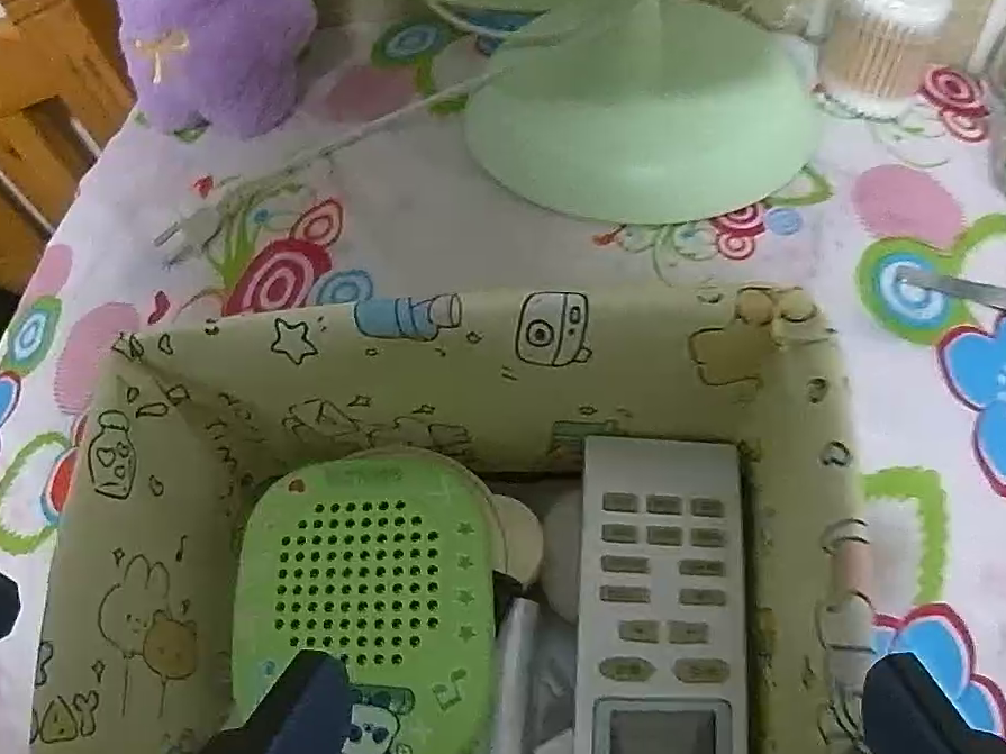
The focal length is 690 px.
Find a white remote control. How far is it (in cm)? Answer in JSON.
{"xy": [663, 597], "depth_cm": 17.8}
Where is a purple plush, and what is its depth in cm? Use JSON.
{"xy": [219, 19], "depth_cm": 25.9}
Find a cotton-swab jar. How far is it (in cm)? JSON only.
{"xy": [888, 9], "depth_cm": 25.2}
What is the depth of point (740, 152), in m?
0.285
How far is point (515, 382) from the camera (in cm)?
17.3
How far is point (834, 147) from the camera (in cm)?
30.4
